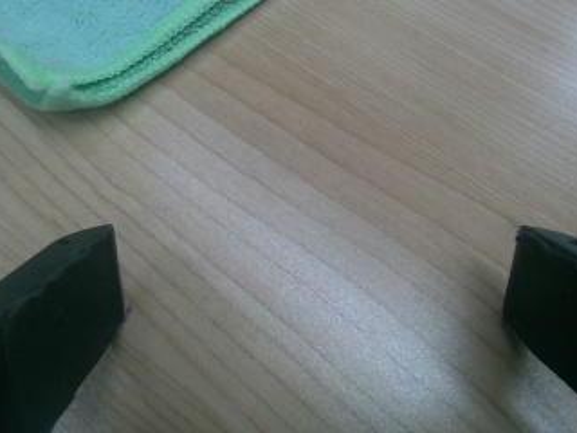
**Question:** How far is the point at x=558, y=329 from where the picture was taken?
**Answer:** Roughly 74mm from the viewpoint.

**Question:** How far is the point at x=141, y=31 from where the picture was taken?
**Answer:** Roughly 131mm from the viewpoint.

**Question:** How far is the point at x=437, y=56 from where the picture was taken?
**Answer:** Roughly 135mm from the viewpoint.

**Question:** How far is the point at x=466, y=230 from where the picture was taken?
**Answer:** Roughly 106mm from the viewpoint.

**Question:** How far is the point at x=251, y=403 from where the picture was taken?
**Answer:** Roughly 87mm from the viewpoint.

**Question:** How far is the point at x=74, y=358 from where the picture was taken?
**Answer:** Roughly 67mm from the viewpoint.

